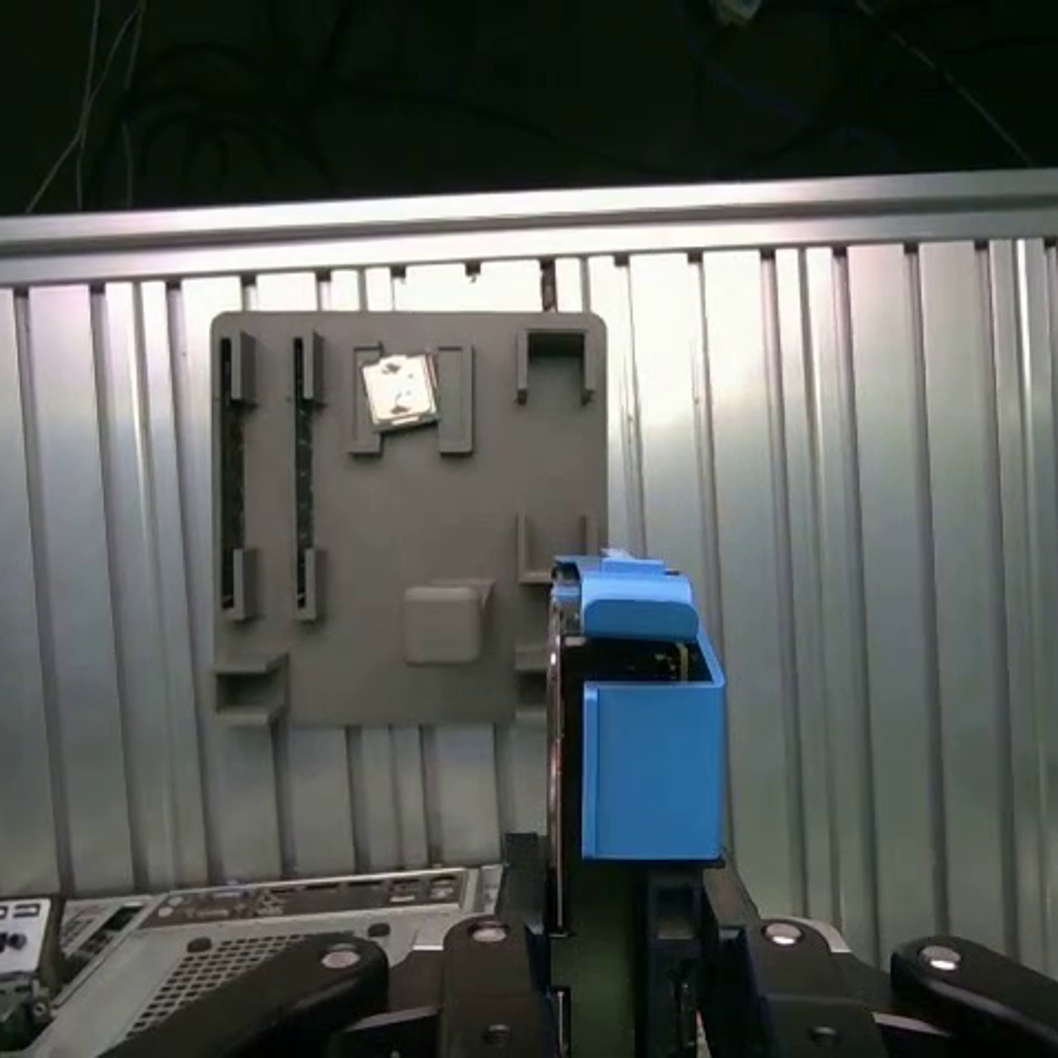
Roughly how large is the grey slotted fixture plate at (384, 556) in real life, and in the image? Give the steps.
Physical size ~ 21.5 cm
Edges: (408, 314), (408, 721)
Apparent size = 721 - 314 = 407 px
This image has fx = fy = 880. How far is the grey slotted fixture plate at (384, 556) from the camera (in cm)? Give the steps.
Depth = focal length * physical size / apparent size = 880 * 21.5 / 407 = 46.5 cm
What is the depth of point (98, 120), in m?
1.249
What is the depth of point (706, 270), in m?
0.470
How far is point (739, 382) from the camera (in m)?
0.472
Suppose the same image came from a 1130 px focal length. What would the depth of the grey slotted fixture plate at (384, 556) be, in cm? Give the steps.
Depth = focal length * physical size / apparent size = 1130 * 21.5 / 407 = 59.7 cm
